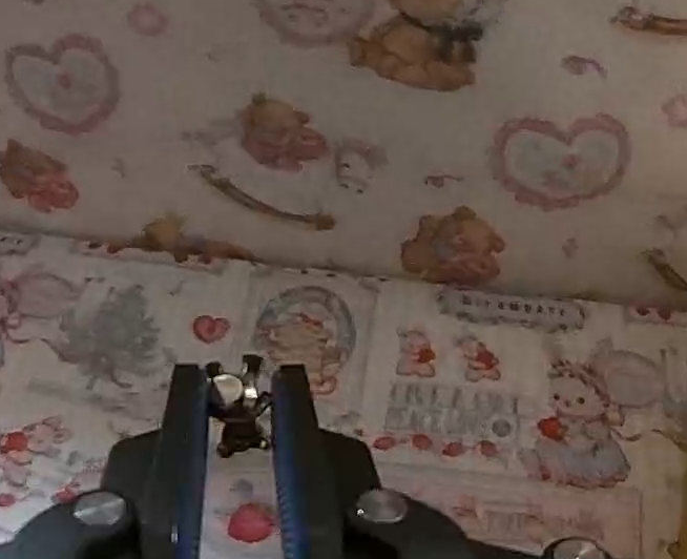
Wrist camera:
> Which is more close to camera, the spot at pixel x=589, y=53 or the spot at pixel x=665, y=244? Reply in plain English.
The spot at pixel x=589, y=53 is closest.
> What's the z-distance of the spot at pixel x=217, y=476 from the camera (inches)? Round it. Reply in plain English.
6 inches, roughly.
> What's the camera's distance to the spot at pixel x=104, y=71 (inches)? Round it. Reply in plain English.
6 inches.
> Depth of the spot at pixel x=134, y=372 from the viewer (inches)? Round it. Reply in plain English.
About 7 inches from the camera.
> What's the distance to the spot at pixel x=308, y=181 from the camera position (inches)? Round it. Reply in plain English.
That's 7 inches.
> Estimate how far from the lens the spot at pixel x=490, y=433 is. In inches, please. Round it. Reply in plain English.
Somewhere near 6 inches.
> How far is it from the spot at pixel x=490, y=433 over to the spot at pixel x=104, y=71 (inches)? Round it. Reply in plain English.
Best guess: 5 inches.
